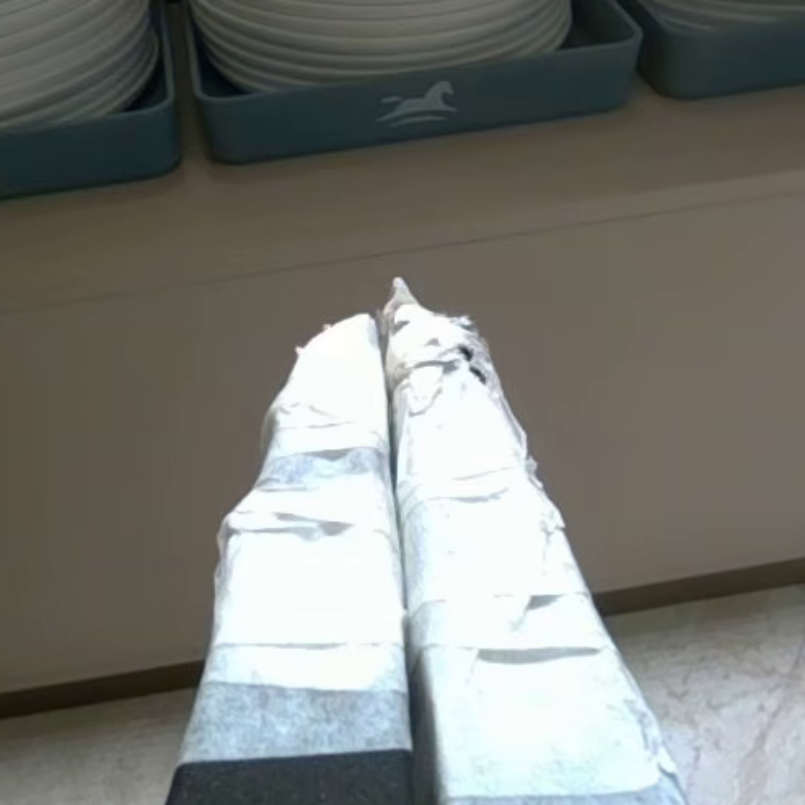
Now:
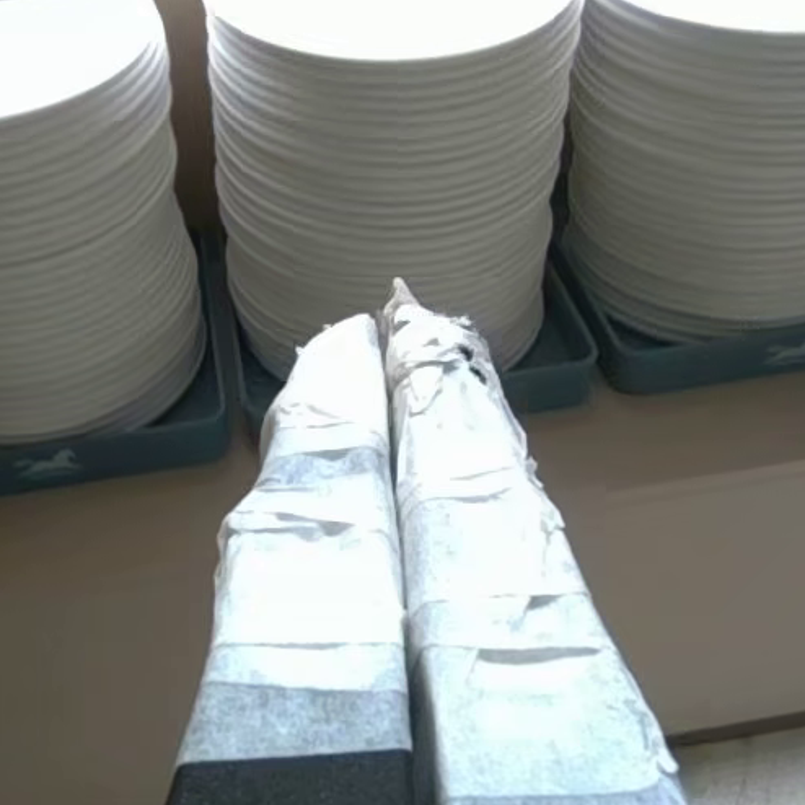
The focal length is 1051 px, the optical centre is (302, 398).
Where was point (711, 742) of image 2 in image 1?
[765, 588]
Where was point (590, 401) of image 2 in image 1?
[628, 106]
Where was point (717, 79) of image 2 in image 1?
out of view
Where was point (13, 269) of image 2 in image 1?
out of view
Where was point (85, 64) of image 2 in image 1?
out of view
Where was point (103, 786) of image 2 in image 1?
[37, 620]
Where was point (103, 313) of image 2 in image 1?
out of view
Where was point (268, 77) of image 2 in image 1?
out of view
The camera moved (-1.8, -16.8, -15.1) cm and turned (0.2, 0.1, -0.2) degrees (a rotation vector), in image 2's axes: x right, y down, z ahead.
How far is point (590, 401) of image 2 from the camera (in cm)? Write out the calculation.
Match in image 1: (628, 106)
Lens distortion: small
Corrected for the turn = (628, 106) rotated by (-0.2, -0.1, 0.2) degrees = (627, 111)
Shift in y = 111 - 401 = -290 px
Pixels from centre = 111 - 398 = -287 px
Depth = (focal length * move down - pixels from centre * move ahead) / shift = (1051 * (-16.8) - (-287) * (-15.1)) / (-290) = (-17656.8 - 4333.7) / (-290) = -21990.5 / (-290) = 75.8 cm
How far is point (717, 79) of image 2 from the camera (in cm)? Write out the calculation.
Match in image 1: out of view, so can't triangulate
Depth by eye ~ 63.4 cm
